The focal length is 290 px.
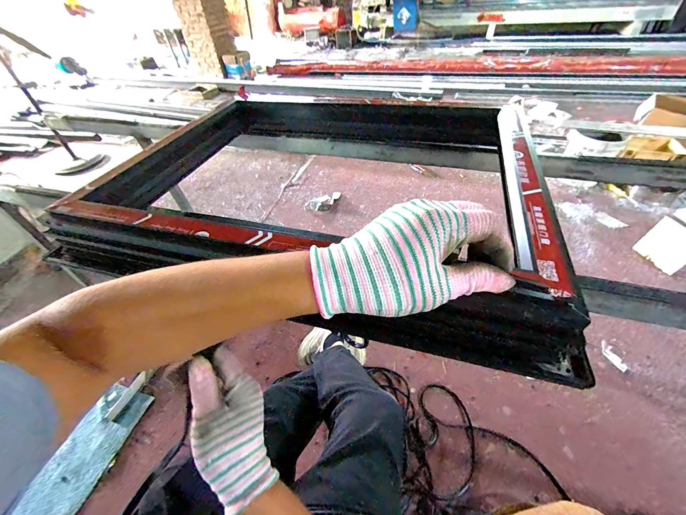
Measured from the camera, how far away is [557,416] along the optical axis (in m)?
1.044

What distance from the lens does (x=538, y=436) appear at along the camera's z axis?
101.5 cm

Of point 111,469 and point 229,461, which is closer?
point 229,461

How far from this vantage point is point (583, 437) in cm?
100.7

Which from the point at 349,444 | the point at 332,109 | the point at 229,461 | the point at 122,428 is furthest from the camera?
the point at 122,428

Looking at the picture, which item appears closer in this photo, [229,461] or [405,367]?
[229,461]

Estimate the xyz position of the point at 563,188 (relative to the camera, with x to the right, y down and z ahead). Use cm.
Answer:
(160.0, -49.7, 212.5)

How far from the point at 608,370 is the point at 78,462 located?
202.3 centimetres

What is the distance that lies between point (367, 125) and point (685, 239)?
70.11 inches

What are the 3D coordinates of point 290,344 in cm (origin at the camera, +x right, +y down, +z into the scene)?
(-23.2, 38.4, 130.0)

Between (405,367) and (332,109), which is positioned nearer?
(332,109)

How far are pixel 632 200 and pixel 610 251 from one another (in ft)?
2.097

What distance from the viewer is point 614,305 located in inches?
14.13

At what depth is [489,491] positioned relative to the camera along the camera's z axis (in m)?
0.906

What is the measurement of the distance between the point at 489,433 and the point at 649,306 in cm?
89.4

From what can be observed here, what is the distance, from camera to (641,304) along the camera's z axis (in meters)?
0.347

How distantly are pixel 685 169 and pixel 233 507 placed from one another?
0.858m

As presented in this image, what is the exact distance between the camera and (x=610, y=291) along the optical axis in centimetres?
35.6

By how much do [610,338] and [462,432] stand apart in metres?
0.792

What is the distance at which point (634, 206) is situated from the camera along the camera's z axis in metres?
1.870

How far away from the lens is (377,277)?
200mm

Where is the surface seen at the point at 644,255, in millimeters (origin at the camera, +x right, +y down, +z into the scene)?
(1605, -9, 1558)

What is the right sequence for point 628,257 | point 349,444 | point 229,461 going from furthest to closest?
1. point 628,257
2. point 349,444
3. point 229,461
